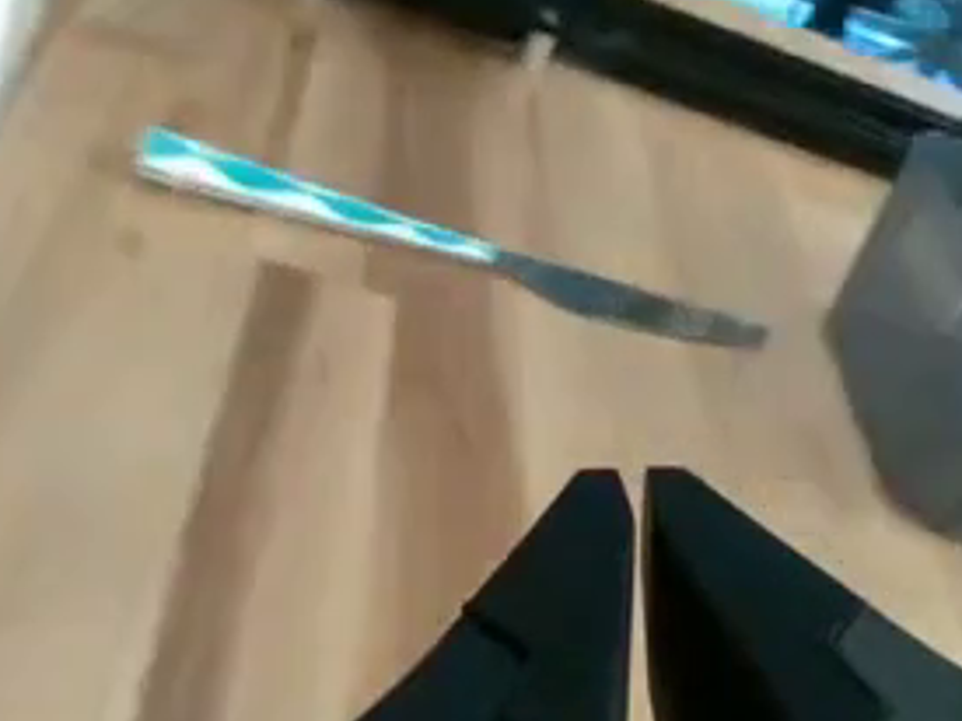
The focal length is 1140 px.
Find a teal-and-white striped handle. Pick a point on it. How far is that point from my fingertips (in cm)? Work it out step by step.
Where the fingertips would meet: pixel (640, 517), depth ≈ 10.9 cm
Teal-and-white striped handle: pixel (176, 162), depth ≈ 36.0 cm
Forward = object depth - fingertip depth = 36.0 - 10.9 = 25.1 cm
Right of the fingertips ≈ -12.3 cm
Down from the fingertips ≈ -7.0 cm
Total distance = sqrt(forward^2 + right^2 + down^2) = sqrt(25.1^2 + (-12.3)^2 + (-7.0)^2) = 28.8 cm
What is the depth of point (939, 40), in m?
3.346
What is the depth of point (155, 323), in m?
0.314
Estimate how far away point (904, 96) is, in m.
0.708
